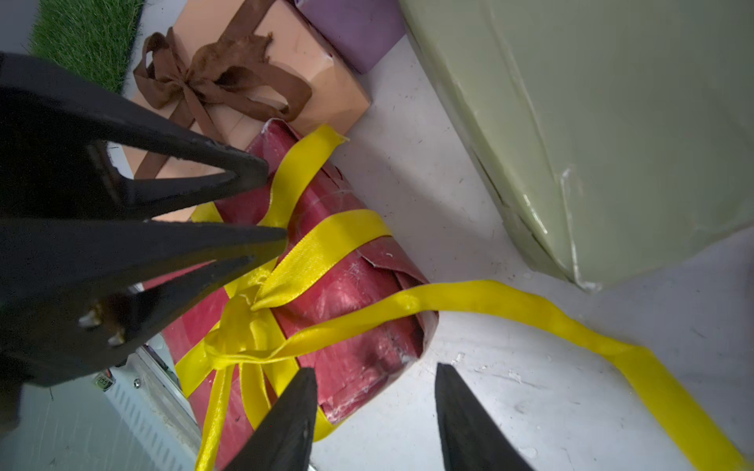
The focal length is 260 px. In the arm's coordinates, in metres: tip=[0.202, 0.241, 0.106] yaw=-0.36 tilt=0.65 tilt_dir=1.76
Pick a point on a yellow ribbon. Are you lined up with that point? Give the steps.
Yellow ribbon: pixel (247, 340)
Where the gripper would land if lowered vertically: (388, 364)
Error right in the picture ≈ -0.065 m
Error up in the picture ≈ 0.004 m
Picture right, in the arm's axes = (cos(yaw), sin(yaw)) = (cos(-0.36), sin(-0.36)) = (0.936, -0.352)
Picture up, in the arm's axes = (-sin(yaw), cos(yaw)) = (0.352, 0.936)
Move = error right × picture right + error up × picture up = -0.065 × (0.936, -0.352) + 0.004 × (0.352, 0.936) = (-0.059, 0.027) m
Goal = tip + move = (0.202, 0.241) + (-0.059, 0.027) = (0.143, 0.268) m
Length of the move = √((-0.059)² + 0.027²) = 0.065 m
Lined up (within 0.02 m)? 0.065 ≥ 0.02, so no
